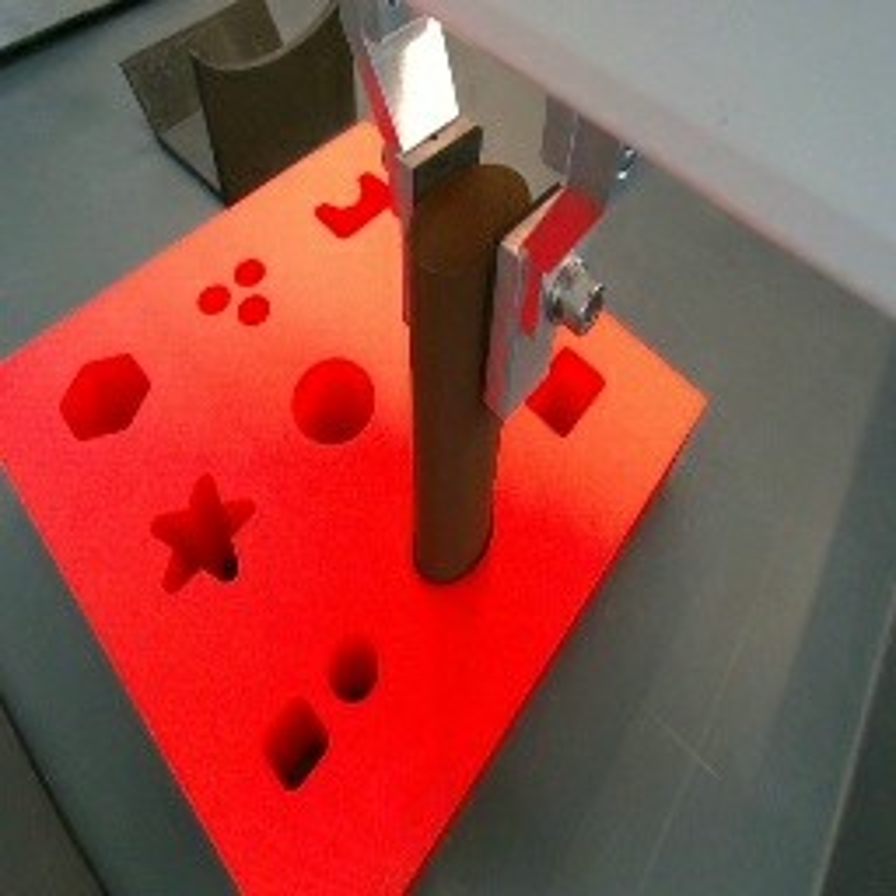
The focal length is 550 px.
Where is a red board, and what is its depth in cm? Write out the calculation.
Pixel: (211, 453)
Opposite edges: (68, 323), (534, 688)
Apparent size = sqrt((534 - 68)^2 + (688 - 323)^2) = 592 px
Actual size ≈ 22.8 cm
Distance from the camera = focal length * actual size / apparent size = 550 * 22.8 / 592 = 21.2 cm
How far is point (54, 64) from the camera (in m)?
0.425
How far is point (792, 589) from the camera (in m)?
0.259
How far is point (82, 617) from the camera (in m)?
0.236
